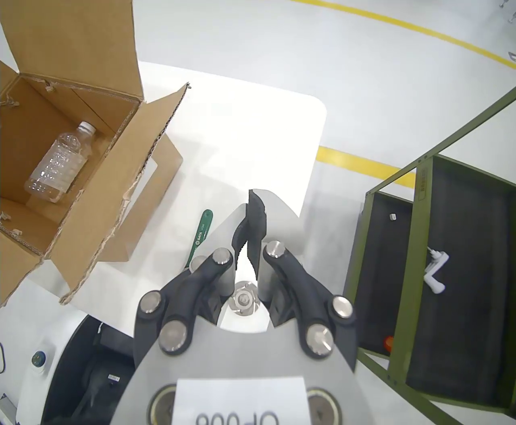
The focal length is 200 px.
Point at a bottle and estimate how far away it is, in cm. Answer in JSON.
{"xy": [50, 179], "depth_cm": 37.6}
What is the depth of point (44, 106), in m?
0.377
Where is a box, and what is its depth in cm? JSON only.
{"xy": [74, 52], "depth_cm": 24.6}
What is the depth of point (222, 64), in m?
1.311
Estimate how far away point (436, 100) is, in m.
1.204
